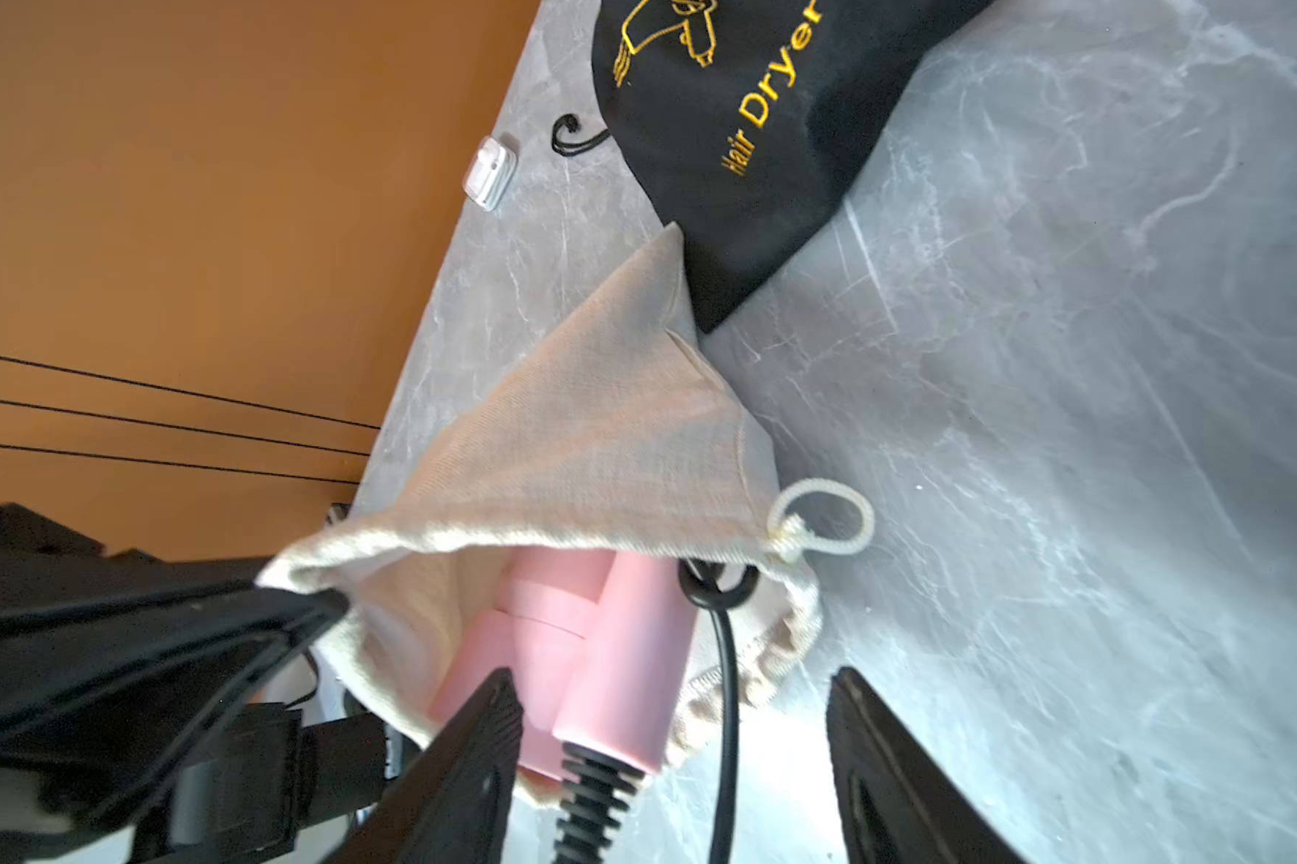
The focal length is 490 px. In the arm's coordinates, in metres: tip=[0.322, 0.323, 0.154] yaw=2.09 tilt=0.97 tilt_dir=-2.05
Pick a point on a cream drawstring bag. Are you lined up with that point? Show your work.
Cream drawstring bag: pixel (611, 450)
Spot straight below the gripper: (889, 637)
Error right in the image ≈ -0.049 m
Error up in the image ≈ 0.058 m
Image right, in the arm's axes = (cos(yaw), sin(yaw)) = (cos(2.09), sin(2.09)) = (-0.496, 0.868)
Image up, in the arm's axes = (-sin(yaw), cos(yaw)) = (-0.868, -0.496)
Move = error right · image right + error up · image up = -0.049 · (-0.496, 0.868) + 0.058 · (-0.868, -0.496) = (-0.026, -0.071) m
Goal = tip + move = (0.322, 0.323) + (-0.026, -0.071) = (0.296, 0.252) m
Distance to move = √((-0.026)² + (-0.071)²) = 0.076 m
Lined up (within 0.02 m)? 0.076 ≥ 0.02, so no
